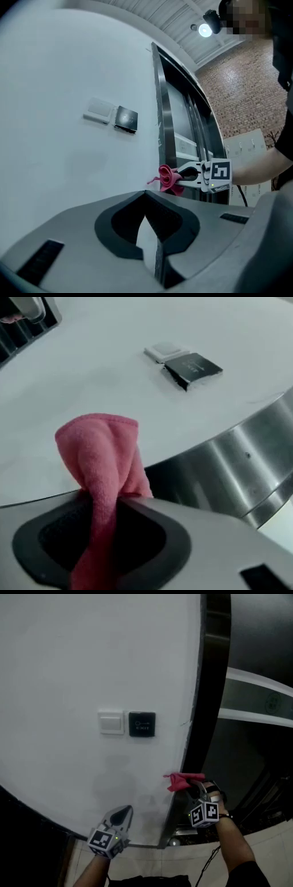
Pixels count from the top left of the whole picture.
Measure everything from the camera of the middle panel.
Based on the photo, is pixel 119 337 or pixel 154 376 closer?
pixel 154 376

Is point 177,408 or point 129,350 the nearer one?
point 177,408

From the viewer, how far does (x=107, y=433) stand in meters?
0.11

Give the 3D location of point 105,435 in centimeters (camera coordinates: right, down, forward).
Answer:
(-3.2, -0.6, 10.4)

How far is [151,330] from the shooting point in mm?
383

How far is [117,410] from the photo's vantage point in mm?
219

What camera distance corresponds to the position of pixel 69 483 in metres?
0.16

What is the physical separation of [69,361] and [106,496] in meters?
0.47

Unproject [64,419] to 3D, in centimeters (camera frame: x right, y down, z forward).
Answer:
(-15.3, -4.4, 22.1)

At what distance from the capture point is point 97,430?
10.1cm

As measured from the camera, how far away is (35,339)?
0.80 metres

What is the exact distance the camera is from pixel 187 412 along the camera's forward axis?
20.4cm

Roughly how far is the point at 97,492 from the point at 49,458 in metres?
0.15

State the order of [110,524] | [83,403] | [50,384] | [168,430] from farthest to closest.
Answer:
[50,384] → [83,403] → [168,430] → [110,524]

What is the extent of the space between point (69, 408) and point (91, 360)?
20.0cm

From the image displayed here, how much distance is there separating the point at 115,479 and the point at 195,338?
416 millimetres

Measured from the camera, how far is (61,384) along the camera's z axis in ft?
0.94
